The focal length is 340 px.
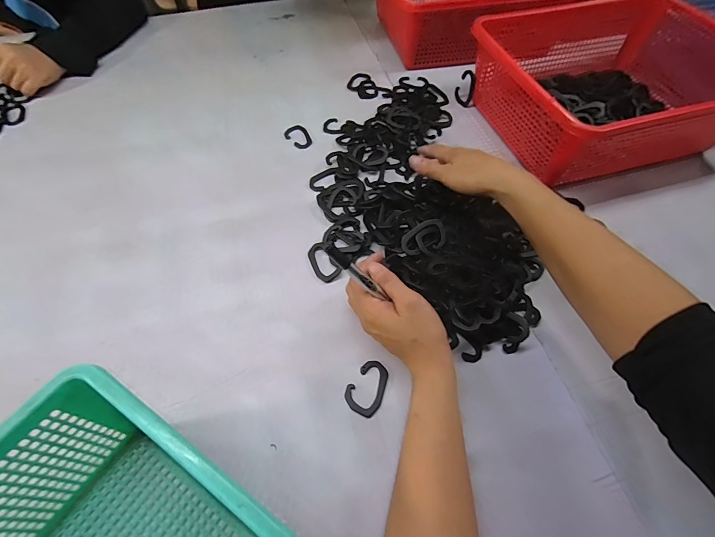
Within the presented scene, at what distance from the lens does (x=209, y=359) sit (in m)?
0.357

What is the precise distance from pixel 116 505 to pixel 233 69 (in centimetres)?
68.3

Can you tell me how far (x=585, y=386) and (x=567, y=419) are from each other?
0.042 m

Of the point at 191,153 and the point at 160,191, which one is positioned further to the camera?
the point at 191,153

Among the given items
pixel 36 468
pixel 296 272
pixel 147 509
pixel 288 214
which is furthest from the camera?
pixel 288 214

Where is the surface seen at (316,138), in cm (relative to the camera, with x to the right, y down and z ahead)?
(-6.5, -20.5, 54.5)

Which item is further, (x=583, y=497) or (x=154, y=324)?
(x=154, y=324)

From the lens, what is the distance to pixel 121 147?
1.721ft

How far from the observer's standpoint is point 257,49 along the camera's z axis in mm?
695

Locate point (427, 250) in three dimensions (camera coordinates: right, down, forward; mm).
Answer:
(79, -20, 392)

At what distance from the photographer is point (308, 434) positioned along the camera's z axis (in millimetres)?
316

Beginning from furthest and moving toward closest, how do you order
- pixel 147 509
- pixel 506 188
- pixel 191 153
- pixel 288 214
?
pixel 191 153, pixel 288 214, pixel 506 188, pixel 147 509

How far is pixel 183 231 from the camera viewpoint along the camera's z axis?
0.444m

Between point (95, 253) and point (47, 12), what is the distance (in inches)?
30.33

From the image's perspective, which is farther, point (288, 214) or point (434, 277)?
point (288, 214)

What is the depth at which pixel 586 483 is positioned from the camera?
0.302 m

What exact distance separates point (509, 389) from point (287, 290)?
0.256 metres

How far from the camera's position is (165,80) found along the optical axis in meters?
0.628

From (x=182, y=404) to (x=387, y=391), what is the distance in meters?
0.200

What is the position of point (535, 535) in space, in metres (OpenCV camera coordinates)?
(0.148, 0.222, 0.286)

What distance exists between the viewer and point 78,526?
0.271m

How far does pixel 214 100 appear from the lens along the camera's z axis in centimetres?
59.9

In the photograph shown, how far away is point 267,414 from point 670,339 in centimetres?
33.4
